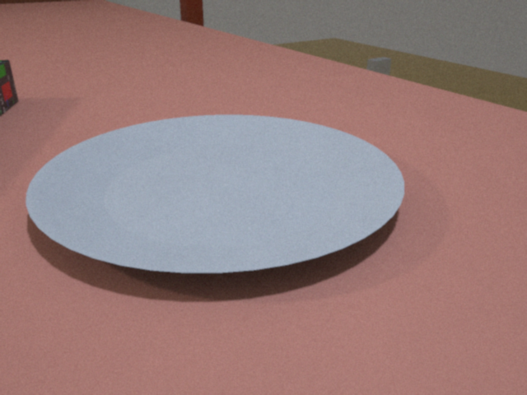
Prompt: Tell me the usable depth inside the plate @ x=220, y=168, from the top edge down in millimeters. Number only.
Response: 14

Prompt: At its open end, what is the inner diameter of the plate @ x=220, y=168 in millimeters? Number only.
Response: 244

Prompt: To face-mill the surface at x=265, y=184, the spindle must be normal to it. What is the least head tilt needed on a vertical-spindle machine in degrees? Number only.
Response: 0

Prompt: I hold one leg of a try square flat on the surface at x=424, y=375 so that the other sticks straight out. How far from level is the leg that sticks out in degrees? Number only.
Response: 90

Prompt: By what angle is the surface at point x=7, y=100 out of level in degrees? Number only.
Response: 90

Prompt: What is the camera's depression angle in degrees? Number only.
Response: 27

